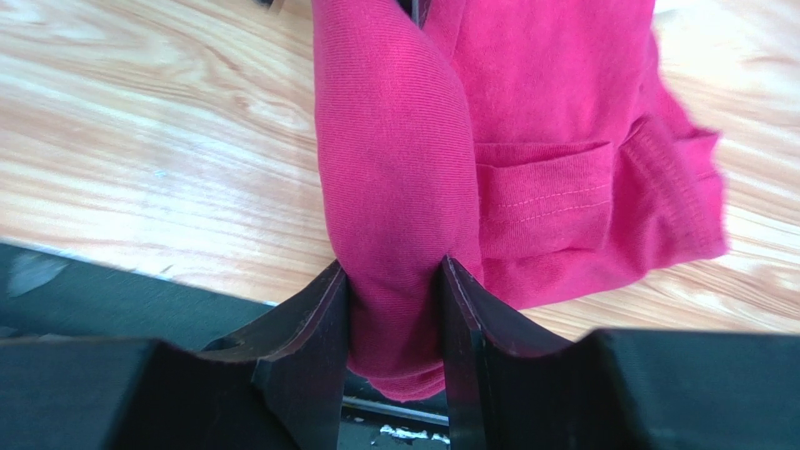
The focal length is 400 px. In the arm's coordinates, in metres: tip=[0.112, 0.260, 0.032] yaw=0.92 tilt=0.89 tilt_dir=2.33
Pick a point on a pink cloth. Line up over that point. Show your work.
Pink cloth: at (515, 152)
Spot straight below the gripper: (392, 270)
Error right in the image ≈ 0.053 m
Error up in the image ≈ 0.046 m
Image right, in the arm's axes = (cos(yaw), sin(yaw)) = (cos(0.92), sin(0.92)) = (0.606, 0.796)
Image up, in the arm's axes = (-sin(yaw), cos(yaw)) = (-0.796, 0.606)
Move = error right × image right + error up × image up = 0.053 × (0.606, 0.796) + 0.046 × (-0.796, 0.606) = (-0.004, 0.070) m
New position = tip + move = (0.112, 0.260) + (-0.004, 0.070) = (0.108, 0.330) m
Length of the move = √((-0.004)² + 0.070²) = 0.070 m
Already lined up (within 0.02 m)? 0.070 ≥ 0.02, so no
